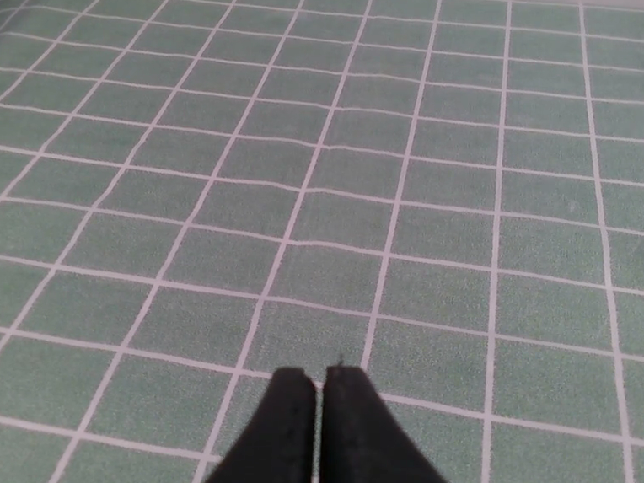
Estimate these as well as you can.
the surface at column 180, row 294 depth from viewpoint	31 cm.
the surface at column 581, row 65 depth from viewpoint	44 cm.
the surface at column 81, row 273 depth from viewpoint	32 cm.
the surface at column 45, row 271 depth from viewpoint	32 cm.
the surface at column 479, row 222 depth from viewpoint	34 cm.
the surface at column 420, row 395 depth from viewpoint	27 cm.
